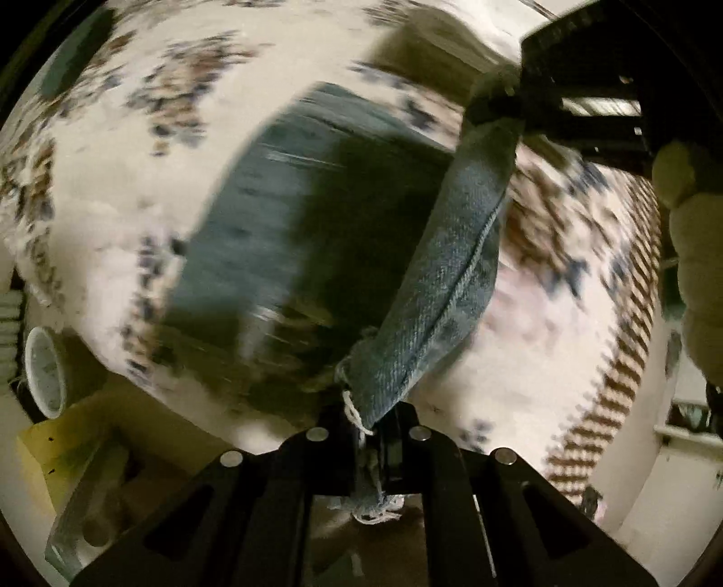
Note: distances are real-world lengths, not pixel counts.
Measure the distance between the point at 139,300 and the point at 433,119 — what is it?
410 mm

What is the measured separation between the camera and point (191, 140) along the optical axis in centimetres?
25.3

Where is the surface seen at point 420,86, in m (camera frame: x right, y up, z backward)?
(0.076, 0.281, -0.271)

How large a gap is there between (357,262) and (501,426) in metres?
0.268

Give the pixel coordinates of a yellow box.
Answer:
[59, 447]

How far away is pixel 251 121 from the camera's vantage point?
10.15 inches

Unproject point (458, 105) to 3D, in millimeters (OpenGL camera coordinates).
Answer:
(124, 253, -273)

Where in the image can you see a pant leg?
(443, 289)

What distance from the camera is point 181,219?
25.5cm

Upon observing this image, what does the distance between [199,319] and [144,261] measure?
10.9 centimetres

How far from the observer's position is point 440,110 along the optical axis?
10.70 inches

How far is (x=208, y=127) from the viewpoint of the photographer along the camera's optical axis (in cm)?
25.4

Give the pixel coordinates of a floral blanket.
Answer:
(136,149)

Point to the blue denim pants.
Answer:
[280, 235]

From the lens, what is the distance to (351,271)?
0.860ft

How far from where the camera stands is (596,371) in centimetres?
31.0

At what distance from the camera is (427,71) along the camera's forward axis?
0.263 m
